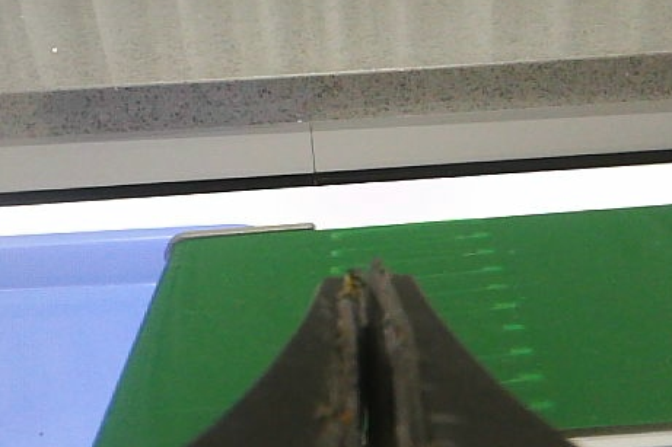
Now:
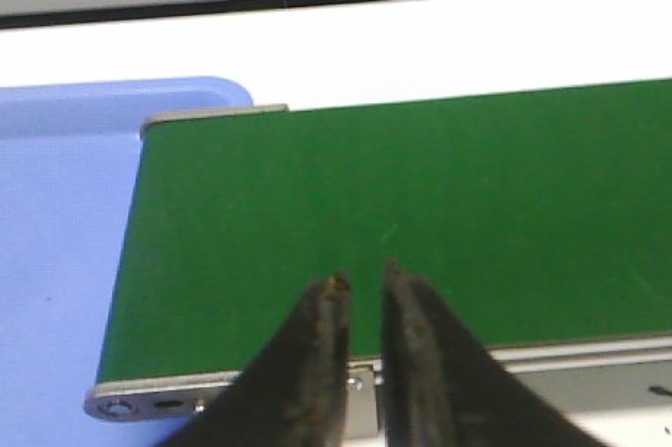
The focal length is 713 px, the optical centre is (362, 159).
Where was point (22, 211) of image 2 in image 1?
[32, 349]
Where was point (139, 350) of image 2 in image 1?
[136, 439]
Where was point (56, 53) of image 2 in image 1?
[91, 217]
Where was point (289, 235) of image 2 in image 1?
hidden
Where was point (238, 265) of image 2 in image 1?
[253, 361]
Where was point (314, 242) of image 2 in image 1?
hidden
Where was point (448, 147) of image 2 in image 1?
[477, 259]
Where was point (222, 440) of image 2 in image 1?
on the gripper
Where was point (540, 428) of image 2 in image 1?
on the gripper
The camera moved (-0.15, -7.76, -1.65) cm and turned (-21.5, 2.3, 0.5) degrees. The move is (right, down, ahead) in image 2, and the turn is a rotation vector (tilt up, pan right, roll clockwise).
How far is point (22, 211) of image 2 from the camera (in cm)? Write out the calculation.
Same point in image 1: (32, 349)
Lens distortion: small
With the camera's turn undone = (32, 349) rotated by (21.5, -2.3, -0.5) degrees = (7, 81)
Disparity in y = 81 − 211 = -130 px
Pixels from centre = 81 − 159 = -78 px
Depth = (focal length × move down − pixels from centre × move ahead) ÷ disparity = (713 × (-7.76) − (-78) × (-1.65)) ÷ (-130) = (-5532.88 − 128.7) ÷ (-130) = -5661.58 ÷ (-130) = 43.6 cm
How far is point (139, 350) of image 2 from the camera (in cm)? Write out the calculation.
Same point in image 1: (136, 439)
Lens distortion: small
With the camera's turn undone = (136, 439) rotated by (21.5, -2.3, -0.5) degrees = (122, 162)
Disparity in y = 162 − 350 = -188 px
Pixels from centre = 162 − 159 = 3 px
Depth = (focal length × move down − pixels from centre × move ahead) ÷ disparity = (713 × (-7.76) − 3 × (-1.65)) ÷ (-188) = (-5532.88 − (-4.95)) ÷ (-188) = -5527.93 ÷ (-188) = 29.4 cm
